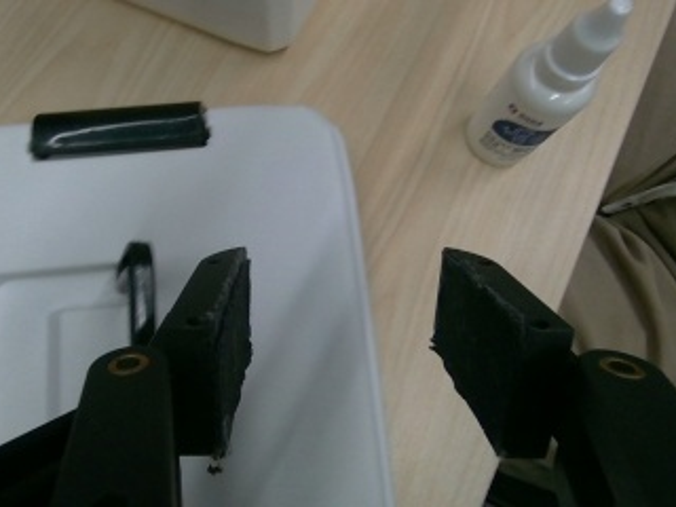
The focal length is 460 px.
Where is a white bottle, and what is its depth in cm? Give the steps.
Position in the image: (546, 89)
Opposite edges: (526, 50), (582, 107)
Size in the image = √((582 - 526)² + (107 - 50)²) = 80 px
Physical size ≈ 2.9 cm
Depth = focal length · physical size / size in the image = 460 · 2.9 / 80 = 16.7 cm
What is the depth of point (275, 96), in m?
0.217
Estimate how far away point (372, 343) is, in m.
0.171
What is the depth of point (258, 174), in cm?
18.0
